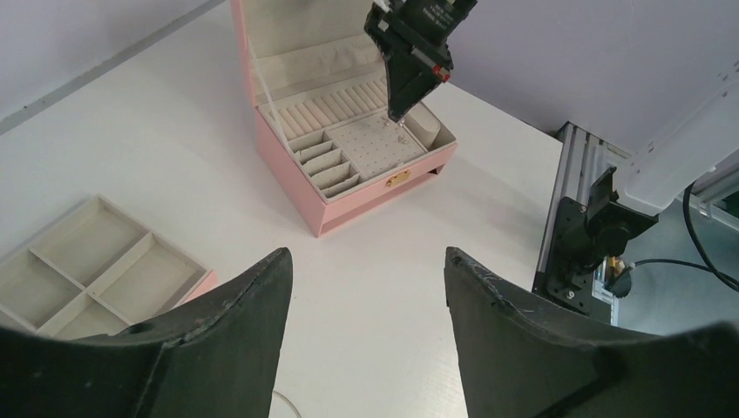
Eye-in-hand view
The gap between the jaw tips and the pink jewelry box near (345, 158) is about 33.8 cm.
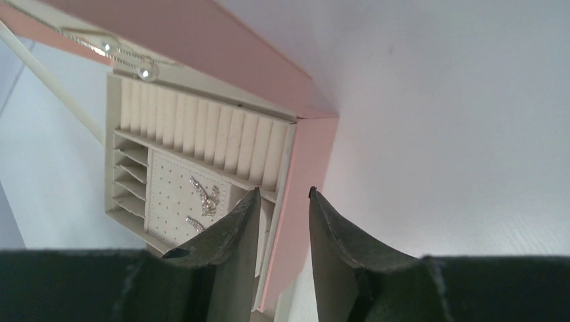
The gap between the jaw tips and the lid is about 7.2 cm.
